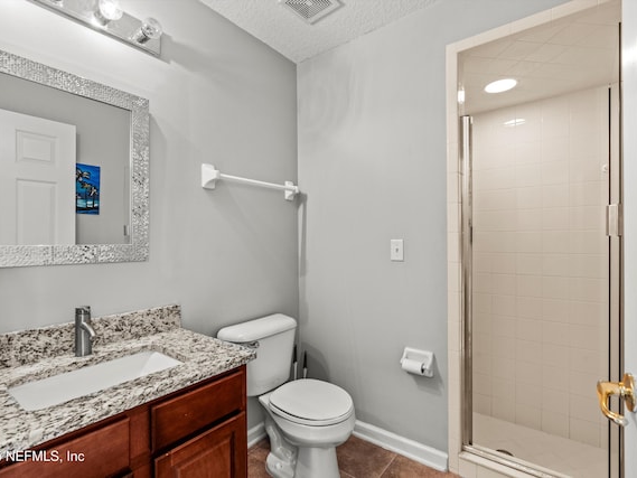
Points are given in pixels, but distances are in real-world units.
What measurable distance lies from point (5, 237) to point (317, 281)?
153 cm

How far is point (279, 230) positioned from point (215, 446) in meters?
1.25

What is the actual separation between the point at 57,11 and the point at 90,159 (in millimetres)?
536

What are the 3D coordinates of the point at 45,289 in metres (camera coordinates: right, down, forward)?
(-0.98, 0.18, 1.24)

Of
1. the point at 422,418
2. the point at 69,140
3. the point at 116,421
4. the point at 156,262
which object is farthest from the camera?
the point at 422,418

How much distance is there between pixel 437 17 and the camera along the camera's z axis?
178cm

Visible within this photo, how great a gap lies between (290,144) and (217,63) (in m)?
0.64

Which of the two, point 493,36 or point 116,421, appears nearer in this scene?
point 116,421

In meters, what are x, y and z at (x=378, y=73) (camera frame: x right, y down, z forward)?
(0.34, -0.94, 1.97)

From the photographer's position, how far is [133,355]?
1.33 metres

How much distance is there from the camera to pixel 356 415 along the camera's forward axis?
209 centimetres

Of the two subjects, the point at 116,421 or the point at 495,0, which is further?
the point at 495,0

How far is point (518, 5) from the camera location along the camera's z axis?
5.12 ft

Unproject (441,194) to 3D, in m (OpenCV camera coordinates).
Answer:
(0.63, -0.23, 1.77)

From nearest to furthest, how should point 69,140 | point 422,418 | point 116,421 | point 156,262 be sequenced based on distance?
point 116,421 → point 69,140 → point 156,262 → point 422,418

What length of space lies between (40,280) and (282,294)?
4.10 feet

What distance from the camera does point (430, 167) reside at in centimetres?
180

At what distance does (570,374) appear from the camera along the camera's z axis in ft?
6.33

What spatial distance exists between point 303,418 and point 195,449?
1.70ft

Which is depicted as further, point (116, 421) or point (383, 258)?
point (383, 258)

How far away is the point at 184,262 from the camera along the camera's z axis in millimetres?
1670

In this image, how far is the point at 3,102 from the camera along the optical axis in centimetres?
115

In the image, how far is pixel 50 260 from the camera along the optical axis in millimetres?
1244
